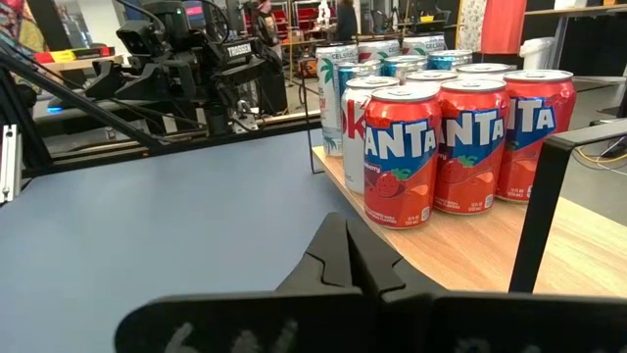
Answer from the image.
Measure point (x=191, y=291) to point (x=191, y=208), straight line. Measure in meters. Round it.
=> 0.19 m
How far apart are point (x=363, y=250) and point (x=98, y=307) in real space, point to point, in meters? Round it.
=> 0.33 m
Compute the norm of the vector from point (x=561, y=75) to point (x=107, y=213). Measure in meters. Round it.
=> 0.62 m
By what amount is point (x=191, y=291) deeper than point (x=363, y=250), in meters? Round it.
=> 0.23 m
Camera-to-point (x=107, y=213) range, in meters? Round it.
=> 0.50 m
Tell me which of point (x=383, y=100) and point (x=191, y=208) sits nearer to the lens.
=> point (x=383, y=100)
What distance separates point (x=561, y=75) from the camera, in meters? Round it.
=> 0.30 m
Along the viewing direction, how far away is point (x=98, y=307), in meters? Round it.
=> 0.30 m
